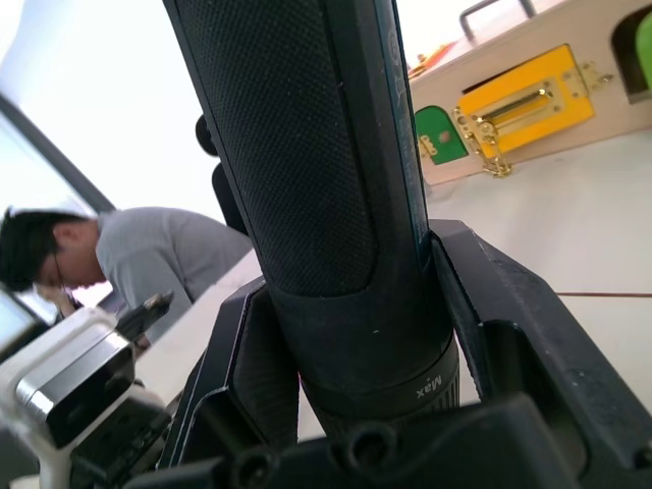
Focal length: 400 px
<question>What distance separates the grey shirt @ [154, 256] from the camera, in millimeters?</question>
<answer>921 mm.</answer>
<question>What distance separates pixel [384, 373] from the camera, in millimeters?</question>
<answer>75 mm.</answer>
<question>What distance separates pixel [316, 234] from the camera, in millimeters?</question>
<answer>63 mm.</answer>
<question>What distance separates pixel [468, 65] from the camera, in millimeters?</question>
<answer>366 mm.</answer>
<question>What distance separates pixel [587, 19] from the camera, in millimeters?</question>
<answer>299 mm.</answer>
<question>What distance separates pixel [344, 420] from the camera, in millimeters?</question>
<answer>81 mm.</answer>
